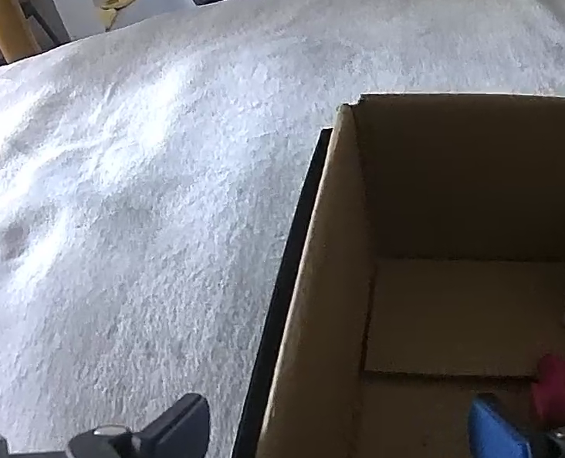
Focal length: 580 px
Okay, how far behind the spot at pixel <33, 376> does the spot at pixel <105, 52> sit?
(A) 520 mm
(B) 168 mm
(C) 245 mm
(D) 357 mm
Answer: D
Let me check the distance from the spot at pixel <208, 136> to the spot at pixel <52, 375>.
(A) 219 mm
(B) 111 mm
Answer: A
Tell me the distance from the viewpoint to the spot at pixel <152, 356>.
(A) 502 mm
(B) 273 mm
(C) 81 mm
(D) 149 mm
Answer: B
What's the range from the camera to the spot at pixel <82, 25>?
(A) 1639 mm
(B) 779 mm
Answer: A
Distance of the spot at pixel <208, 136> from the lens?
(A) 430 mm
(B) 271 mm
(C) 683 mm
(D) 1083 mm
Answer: A
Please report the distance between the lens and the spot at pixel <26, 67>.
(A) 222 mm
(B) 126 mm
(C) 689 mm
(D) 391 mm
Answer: C
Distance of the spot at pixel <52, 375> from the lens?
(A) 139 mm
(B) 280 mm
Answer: B
